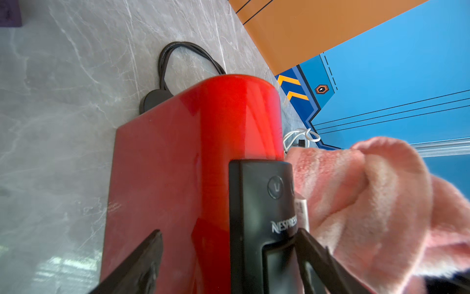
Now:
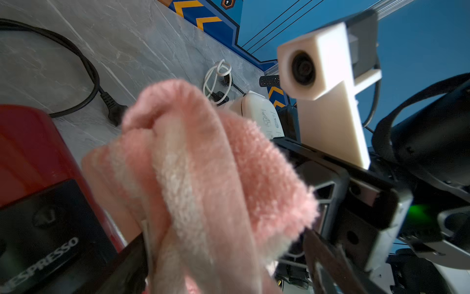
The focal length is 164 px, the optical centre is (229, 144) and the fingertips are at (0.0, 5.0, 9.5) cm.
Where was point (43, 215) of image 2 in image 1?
[274, 185]
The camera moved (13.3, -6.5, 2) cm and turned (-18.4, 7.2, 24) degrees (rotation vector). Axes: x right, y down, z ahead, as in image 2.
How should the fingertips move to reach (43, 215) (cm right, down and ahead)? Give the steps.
In image 1: (274, 185)
Lens distortion: small
With the camera's turn undone = (274, 185) rotated by (18.4, -7.2, -24) degrees = (254, 116)
Disparity in x = 254 - 43 = 211 px
Pixels from centre = 254 - 229 = 25 px
Depth = (focal length * move right - pixels from centre * move ahead) / disparity = (164 * 13.3 - 25 * 2) / 211 = (2181.2 - 50) / 211 = 2131.2 / 211 = 10.1 cm
Right of the camera ~ -11.5 cm
Down from the camera ~ 4.1 cm
Offset = (right, down, depth) - fingertips = (-11.5, 4.1, 10.1) - (0.0, 5.0, 9.5) = (-11.5, -0.9, 0.6) cm
Between the fingers? no
